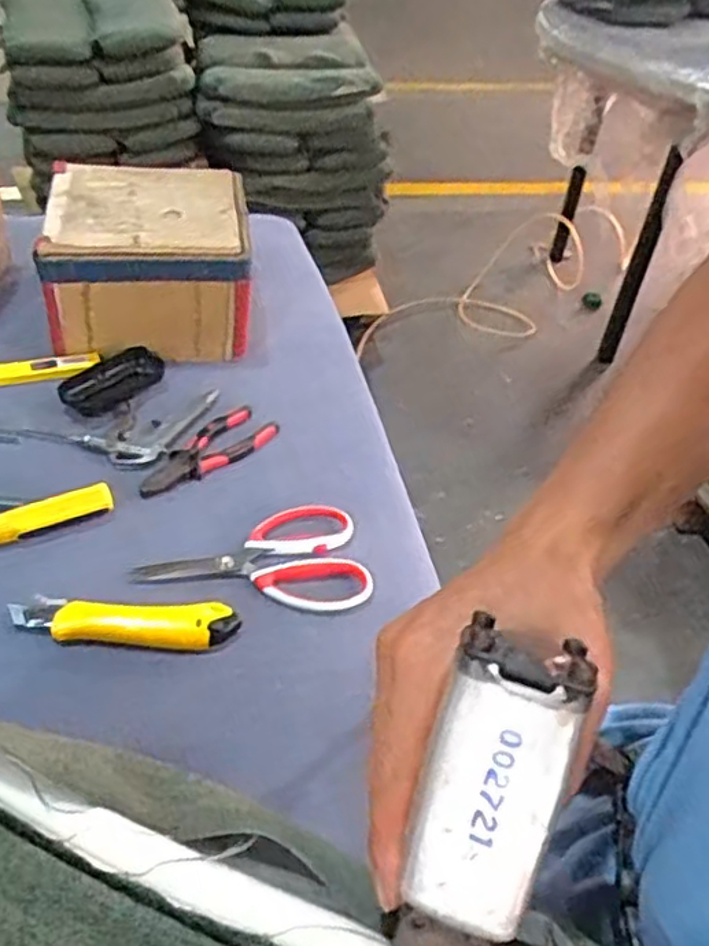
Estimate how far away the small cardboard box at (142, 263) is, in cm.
91.7
